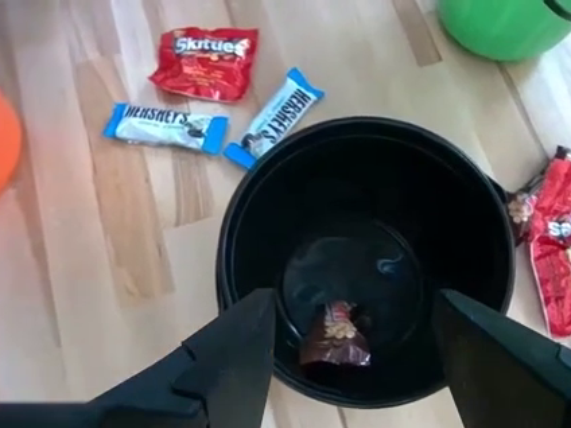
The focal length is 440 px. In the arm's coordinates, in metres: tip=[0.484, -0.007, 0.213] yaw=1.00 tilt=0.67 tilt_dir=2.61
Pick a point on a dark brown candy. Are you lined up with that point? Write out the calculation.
Dark brown candy: pixel (337, 335)
Where the gripper would land if it went straight down: (351, 351)
Gap right in the image ≈ -0.008 m
Gap up in the image ≈ 0.009 m
Image right, in the arm's axes = (cos(yaw), sin(yaw)) = (cos(1.00), sin(1.00)) = (0.540, 0.841)
Image up, in the arm's axes = (-sin(yaw), cos(yaw)) = (-0.841, 0.540)
Move = gap right * image right + gap up * image up = -0.008 * (0.540, 0.841) + 0.009 * (-0.841, 0.540) = (-0.012, -0.002) m
New position = tip + move = (0.484, -0.007) + (-0.012, -0.002) = (0.472, -0.009) m
Length of the move = sqrt((-0.012)^2 + (-0.002)^2) = 0.012 m
Lined up (within 0.02 m)? 0.012 < 0.02, so yes
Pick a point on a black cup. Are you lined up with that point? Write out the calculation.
Black cup: pixel (365, 256)
Where the gripper would land if it went straight down: (351, 351)
Gap right in the image ≈ 0.014 m
Gap up in the image ≈ 0.074 m
Image right, in the arm's axes = (cos(yaw), sin(yaw)) = (cos(1.00), sin(1.00)) = (0.540, 0.841)
Image up, in the arm's axes = (-sin(yaw), cos(yaw)) = (-0.841, 0.540)
Move = gap right * image right + gap up * image up = 0.014 * (0.540, 0.841) + 0.074 * (-0.841, 0.540) = (-0.055, 0.052) m
New position = tip + move = (0.484, -0.007) + (-0.055, 0.052) = (0.429, 0.045) m
Length of the move = sqrt((-0.055)^2 + 0.052^2) = 0.076 m
Lined up (within 0.02 m)? 0.076 >= 0.02, so no
